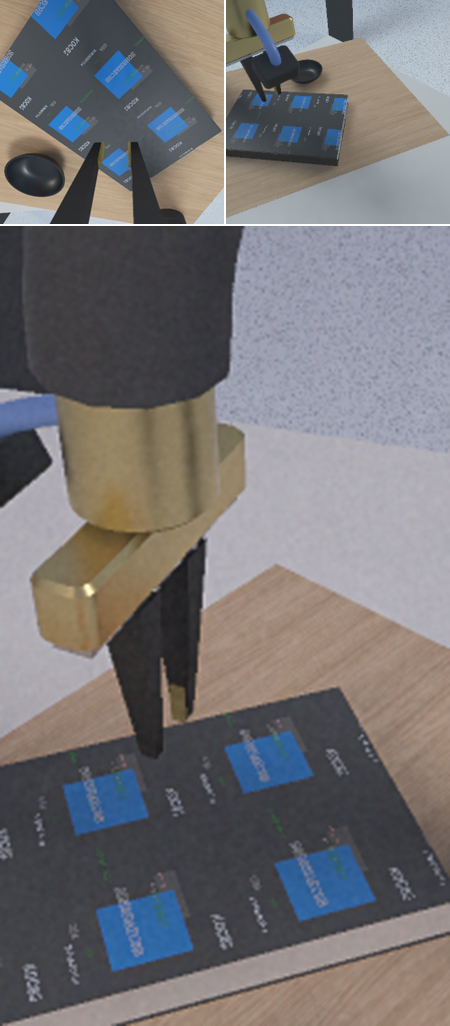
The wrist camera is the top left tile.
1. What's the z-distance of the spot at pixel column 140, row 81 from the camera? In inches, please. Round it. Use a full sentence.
Relative to the camera, the spot at pixel column 140, row 81 sits at a depth of 7in.
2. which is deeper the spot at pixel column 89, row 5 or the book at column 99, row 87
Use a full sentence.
Of the spot at pixel column 89, row 5 and the book at column 99, row 87, the more distant from the viewpoint is the book at column 99, row 87.
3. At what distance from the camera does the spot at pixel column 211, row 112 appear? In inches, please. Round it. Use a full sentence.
In camera coordinates, the spot at pixel column 211, row 112 has a depth of 8in.
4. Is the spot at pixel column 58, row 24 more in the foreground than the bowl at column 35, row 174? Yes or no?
Yes.
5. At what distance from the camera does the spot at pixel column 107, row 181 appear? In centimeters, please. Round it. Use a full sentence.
The estimated depth of the spot at pixel column 107, row 181 from the camera is 28cm.
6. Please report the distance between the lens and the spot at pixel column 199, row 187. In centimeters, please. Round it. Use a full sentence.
In camera coordinates, the spot at pixel column 199, row 187 has a depth of 27cm.
